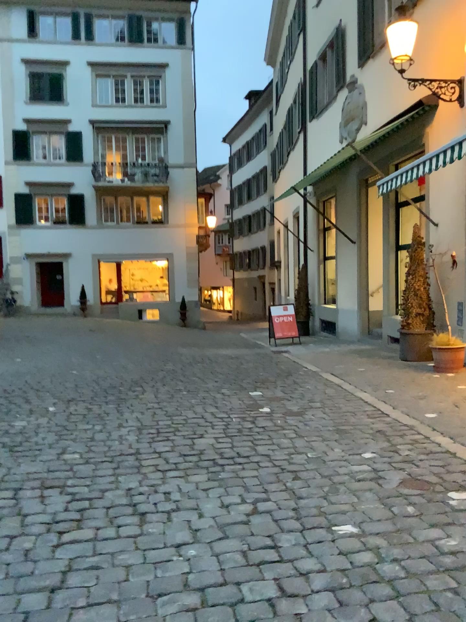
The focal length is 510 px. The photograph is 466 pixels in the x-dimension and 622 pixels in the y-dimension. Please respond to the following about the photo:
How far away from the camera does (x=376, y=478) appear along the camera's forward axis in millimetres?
3352

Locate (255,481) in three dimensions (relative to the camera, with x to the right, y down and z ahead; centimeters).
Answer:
(15, 115, 334)

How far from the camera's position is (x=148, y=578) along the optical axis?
2244 mm

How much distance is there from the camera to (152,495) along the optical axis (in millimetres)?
3111

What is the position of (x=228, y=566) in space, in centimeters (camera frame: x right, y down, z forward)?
(-2, 119, 234)

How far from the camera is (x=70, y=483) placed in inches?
130

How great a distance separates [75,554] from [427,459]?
97.9 inches

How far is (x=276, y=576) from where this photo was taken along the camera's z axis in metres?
2.26

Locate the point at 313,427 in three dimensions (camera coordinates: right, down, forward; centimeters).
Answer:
(71, 109, 453)

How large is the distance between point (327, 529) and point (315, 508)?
0.26 meters

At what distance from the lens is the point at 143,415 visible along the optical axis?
16.0 ft

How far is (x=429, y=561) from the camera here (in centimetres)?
236

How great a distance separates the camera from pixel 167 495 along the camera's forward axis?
123 inches

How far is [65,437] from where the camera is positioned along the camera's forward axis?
421 centimetres
